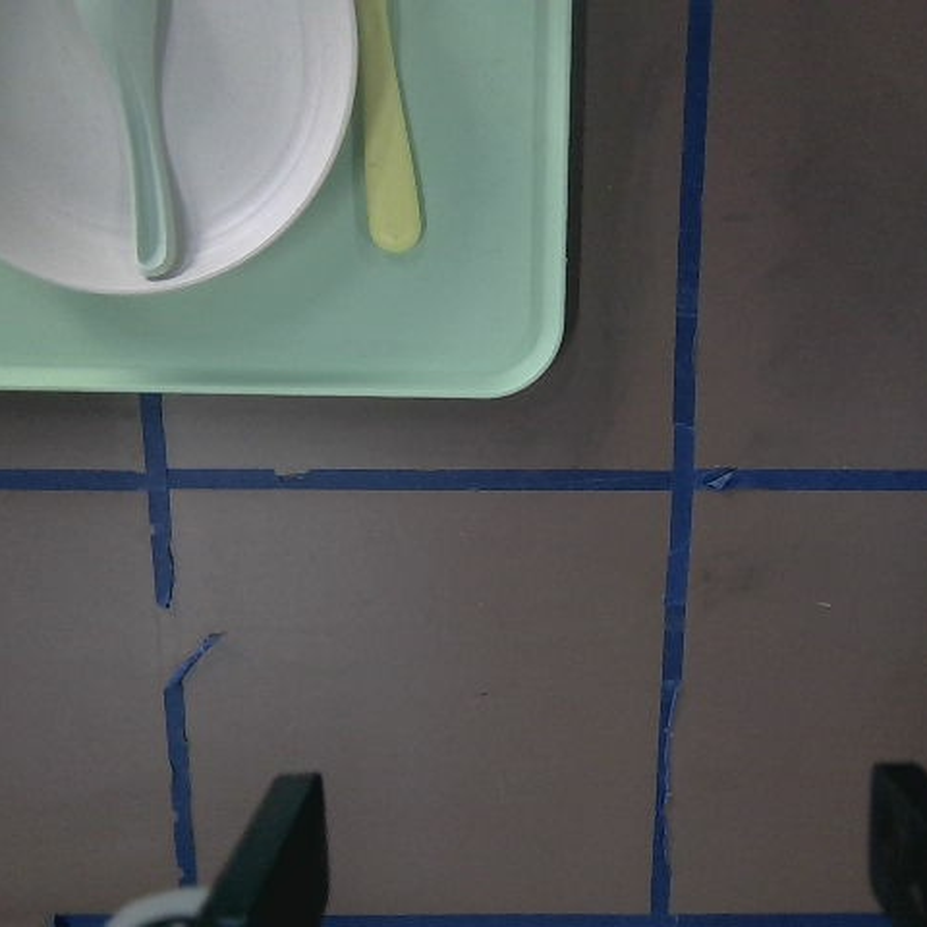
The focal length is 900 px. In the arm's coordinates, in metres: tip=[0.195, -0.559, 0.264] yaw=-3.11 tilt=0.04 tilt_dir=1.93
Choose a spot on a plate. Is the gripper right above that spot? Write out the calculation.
Plate: at (12, 136)
Going straight down, the gripper lands at: (547, 507)
Gap right in the picture ≈ -0.224 m
Gap up in the picture ≈ 0.168 m
Picture right, in the arm's axes = (cos(yaw), sin(yaw)) = (cos(-3.11), sin(-3.11)) = (-1.000, -0.032)
Picture up, in the arm's axes = (-sin(yaw), cos(yaw)) = (0.032, -1.000)
Move = gap right * picture right + gap up * picture up = -0.224 * (-1.000, -0.032) + 0.168 * (0.032, -1.000) = (0.229, -0.161) m
Target = tip + move = (0.195, -0.559) + (0.229, -0.161) = (0.424, -0.720) m
Length of the move = sqrt(0.229^2 + (-0.161)^2) = 0.280 m
Lined up (within 0.02 m)? 0.280 >= 0.02, so no
